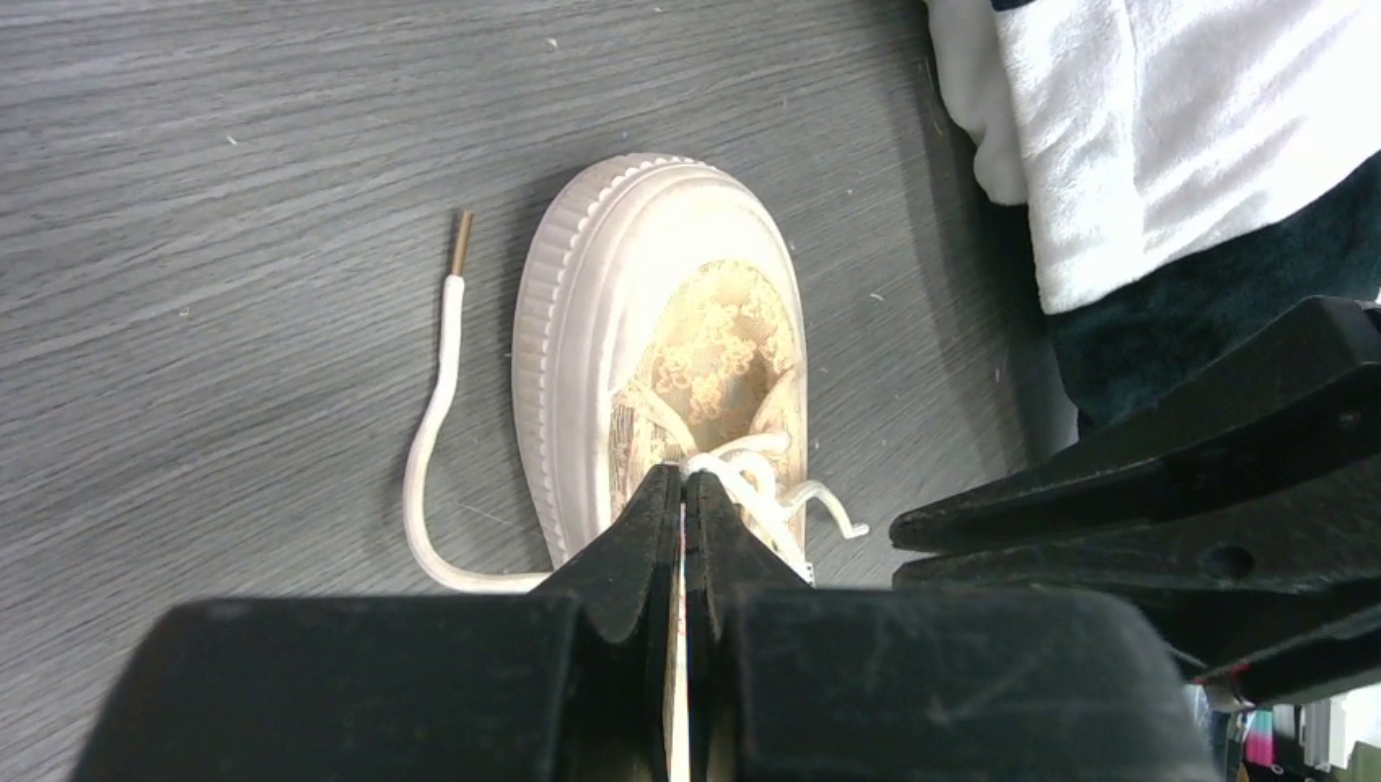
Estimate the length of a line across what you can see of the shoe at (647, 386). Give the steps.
True span ≈ 9.3 cm
Opposite edges: (516, 423), (803, 343)
Span in the image = √((803 − 516)² + (423 − 343)²) = 298 px
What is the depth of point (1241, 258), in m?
0.310
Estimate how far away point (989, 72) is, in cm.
30.3
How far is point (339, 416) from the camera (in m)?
0.187
